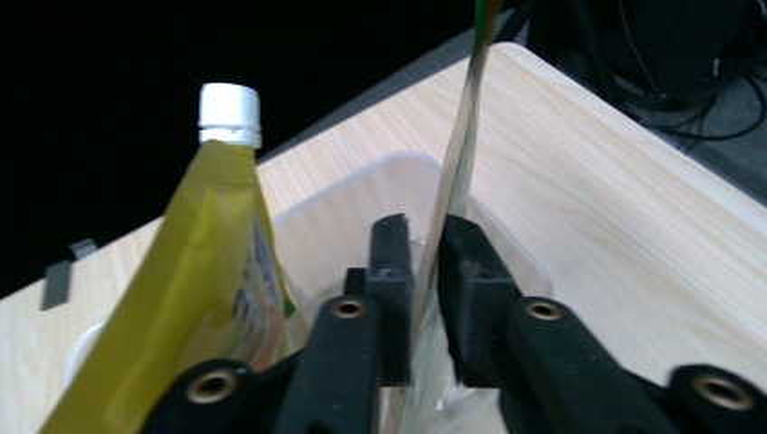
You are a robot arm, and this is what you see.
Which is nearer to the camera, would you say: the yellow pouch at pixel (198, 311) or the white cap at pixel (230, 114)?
the yellow pouch

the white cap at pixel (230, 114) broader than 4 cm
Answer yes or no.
no

